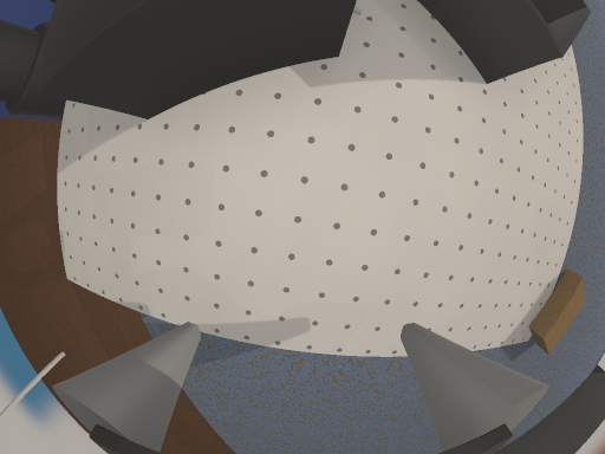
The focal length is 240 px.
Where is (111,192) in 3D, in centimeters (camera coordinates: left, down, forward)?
(11.3, -2.1, 10.7)

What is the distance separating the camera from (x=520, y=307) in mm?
125

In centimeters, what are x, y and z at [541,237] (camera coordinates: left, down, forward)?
(-17.8, 0.7, 11.1)

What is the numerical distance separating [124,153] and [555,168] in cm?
29.0

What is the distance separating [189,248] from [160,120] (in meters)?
0.070

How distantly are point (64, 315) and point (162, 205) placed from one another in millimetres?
1955

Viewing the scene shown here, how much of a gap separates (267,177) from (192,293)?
0.078 meters

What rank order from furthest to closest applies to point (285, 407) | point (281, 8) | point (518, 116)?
point (285, 407)
point (518, 116)
point (281, 8)

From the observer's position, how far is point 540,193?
10.4 cm

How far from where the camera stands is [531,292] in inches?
4.81

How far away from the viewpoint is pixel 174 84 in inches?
2.96

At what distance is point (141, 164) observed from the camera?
0.104 metres

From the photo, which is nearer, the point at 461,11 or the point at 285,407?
the point at 461,11

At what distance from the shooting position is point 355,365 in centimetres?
13.2

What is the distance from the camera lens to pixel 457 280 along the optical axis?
0.118m

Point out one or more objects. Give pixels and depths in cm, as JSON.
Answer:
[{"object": "box", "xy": [551, 310], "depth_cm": 11.6}]

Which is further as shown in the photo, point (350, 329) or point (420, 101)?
point (350, 329)

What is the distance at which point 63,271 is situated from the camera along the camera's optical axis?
2.946 feet
